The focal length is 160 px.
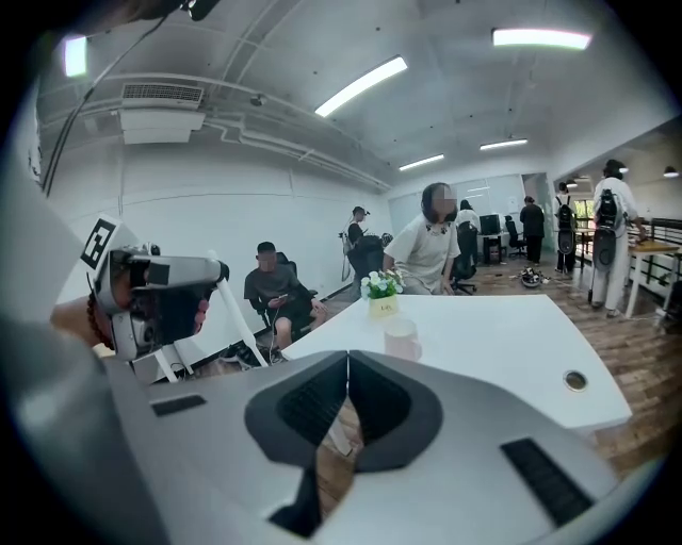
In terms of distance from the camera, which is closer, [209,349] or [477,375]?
[477,375]

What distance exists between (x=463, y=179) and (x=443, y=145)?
4.021 feet

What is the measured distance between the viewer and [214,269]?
0.431ft

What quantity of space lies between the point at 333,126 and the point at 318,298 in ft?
10.472

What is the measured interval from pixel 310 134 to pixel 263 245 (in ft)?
9.463

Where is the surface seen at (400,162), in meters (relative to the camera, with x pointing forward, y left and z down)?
(4.583, -1.834, -3.617)

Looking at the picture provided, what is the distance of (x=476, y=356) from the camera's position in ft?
1.037

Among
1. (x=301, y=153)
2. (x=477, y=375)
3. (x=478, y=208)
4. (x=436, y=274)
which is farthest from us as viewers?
(x=478, y=208)

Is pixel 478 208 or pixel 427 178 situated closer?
pixel 478 208

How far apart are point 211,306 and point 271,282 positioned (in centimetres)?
111.2

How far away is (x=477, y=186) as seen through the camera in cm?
359.3

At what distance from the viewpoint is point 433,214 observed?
39.38 inches

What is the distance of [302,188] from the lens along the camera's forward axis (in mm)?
2990

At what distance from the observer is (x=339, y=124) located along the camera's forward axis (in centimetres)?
280.0

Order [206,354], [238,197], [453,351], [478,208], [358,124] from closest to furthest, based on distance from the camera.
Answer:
1. [453,351]
2. [206,354]
3. [238,197]
4. [358,124]
5. [478,208]

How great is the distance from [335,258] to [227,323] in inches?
95.84

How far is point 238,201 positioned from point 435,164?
5544 millimetres

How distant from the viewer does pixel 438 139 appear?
3.508 m

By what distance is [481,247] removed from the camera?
350.4cm

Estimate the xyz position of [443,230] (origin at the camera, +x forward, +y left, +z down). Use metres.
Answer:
(1.054, -0.726, -0.300)

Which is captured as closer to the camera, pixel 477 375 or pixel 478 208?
pixel 477 375

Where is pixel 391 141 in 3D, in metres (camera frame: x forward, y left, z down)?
(3.740, -1.330, -3.705)

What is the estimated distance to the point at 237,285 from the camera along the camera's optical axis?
210.0 cm
